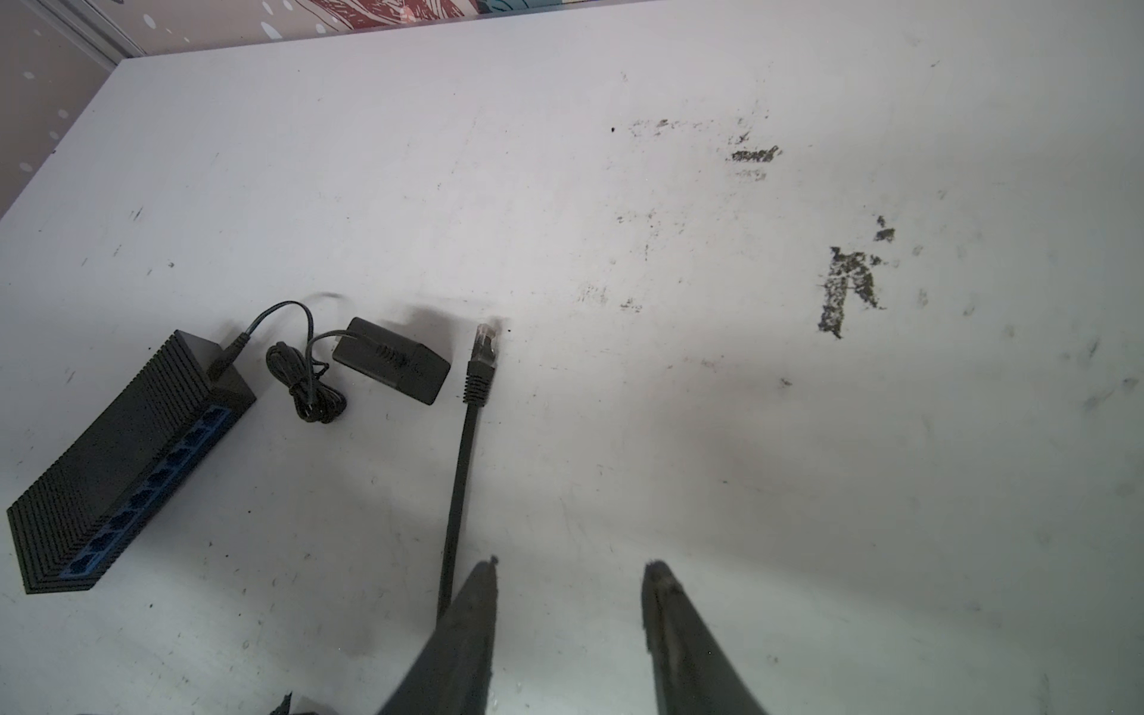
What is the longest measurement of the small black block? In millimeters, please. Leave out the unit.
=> 61
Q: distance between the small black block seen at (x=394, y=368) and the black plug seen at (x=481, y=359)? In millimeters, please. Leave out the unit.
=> 44
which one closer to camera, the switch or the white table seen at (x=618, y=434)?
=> white table
